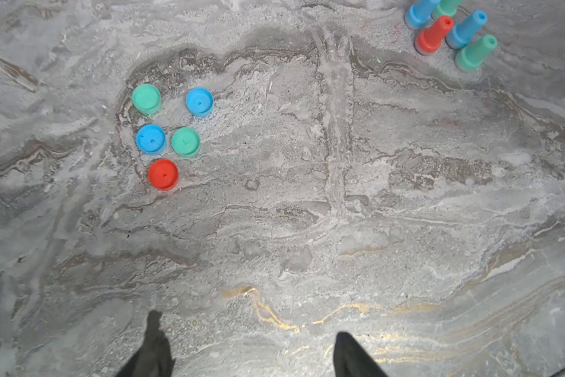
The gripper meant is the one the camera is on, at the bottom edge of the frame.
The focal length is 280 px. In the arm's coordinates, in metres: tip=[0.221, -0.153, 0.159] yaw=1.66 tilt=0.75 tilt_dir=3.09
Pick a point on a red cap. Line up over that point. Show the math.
Red cap: at (164, 175)
Spot straight below the gripper: (229, 304)
Offset right in the image ≈ -0.061 m
Offset up in the image ≈ 0.104 m
Image right, in the arm's axes = (cos(yaw), sin(yaw)) = (cos(1.66), sin(1.66)) = (-0.089, 0.996)
Image up, in the arm's axes = (-sin(yaw), cos(yaw)) = (-0.996, -0.089)
Move = offset right × image right + offset up × image up = -0.061 × (-0.089, 0.996) + 0.104 × (-0.996, -0.089) = (-0.098, -0.070) m
Goal = tip + move = (0.221, -0.153) + (-0.098, -0.070) = (0.123, -0.223) m
Length of the move = √((-0.098)² + (-0.070)²) = 0.120 m
Lined up before the move (within 0.02 m)? 0.120 ≥ 0.02, so no
